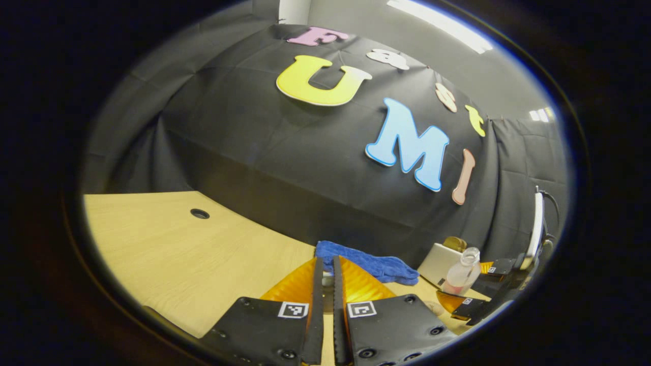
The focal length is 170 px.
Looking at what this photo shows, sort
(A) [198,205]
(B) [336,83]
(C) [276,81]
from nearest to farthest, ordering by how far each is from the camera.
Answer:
(A) [198,205] → (C) [276,81] → (B) [336,83]

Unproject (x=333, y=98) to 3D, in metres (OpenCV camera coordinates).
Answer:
(0.027, -0.376, 0.513)

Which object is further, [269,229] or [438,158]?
[438,158]

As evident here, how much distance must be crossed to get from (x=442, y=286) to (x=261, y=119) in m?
0.937

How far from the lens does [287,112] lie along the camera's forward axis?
19.86 inches

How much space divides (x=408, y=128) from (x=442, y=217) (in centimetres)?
46.1

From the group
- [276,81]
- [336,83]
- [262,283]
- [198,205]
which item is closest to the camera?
[262,283]

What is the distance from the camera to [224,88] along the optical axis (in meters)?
0.455

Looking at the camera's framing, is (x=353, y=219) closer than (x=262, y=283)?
No

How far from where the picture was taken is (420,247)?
564mm

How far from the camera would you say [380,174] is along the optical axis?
1.800 feet

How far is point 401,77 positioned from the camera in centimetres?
59.5

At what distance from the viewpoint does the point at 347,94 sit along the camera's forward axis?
52.7 centimetres

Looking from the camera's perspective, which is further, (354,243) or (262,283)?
(354,243)

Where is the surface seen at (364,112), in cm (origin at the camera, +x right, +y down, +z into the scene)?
(15.1, -33.4, 55.6)

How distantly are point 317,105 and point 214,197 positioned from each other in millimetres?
538

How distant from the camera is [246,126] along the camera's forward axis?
48.0 cm

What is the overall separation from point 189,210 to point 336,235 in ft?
1.563

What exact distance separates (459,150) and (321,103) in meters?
0.711

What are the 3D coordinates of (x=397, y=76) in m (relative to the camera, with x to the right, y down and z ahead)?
(0.373, -0.662, 0.593)

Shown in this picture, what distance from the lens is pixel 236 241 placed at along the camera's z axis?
326 millimetres

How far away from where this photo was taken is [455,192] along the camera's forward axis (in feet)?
1.935

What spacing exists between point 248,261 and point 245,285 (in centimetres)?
8.4
